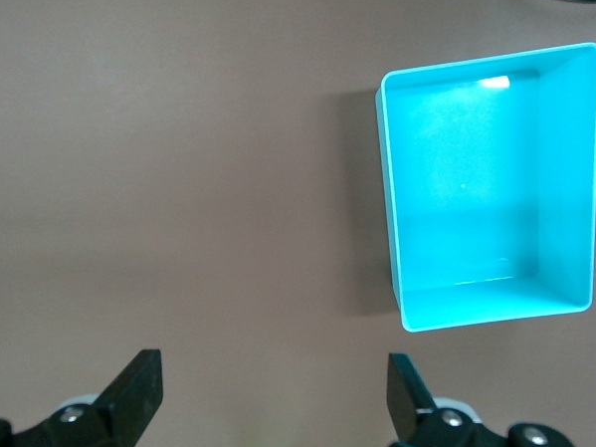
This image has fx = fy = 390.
The depth at point 244,132 is 537 millimeters.
The range from the camera to point 88,421 is 105 millimeters.
For point 300,333 versus point 522,306, closer to the camera is point 522,306.
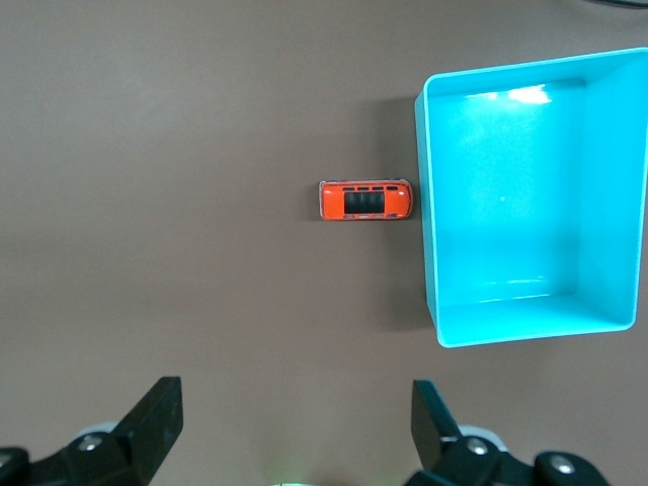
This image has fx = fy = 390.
The depth at point 73,52 is 505 millimeters.
The range from the camera to point 551,347 is 595 millimeters.
For point 612,32 versus point 322,403, closer to the camera is point 612,32.
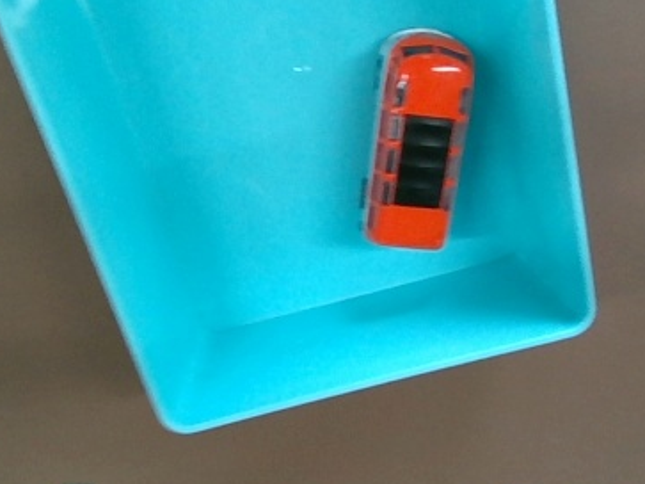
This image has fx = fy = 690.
The depth at point 258,294 is 458 millimeters.
The range from the camera to point 249,244 is 447 millimeters.
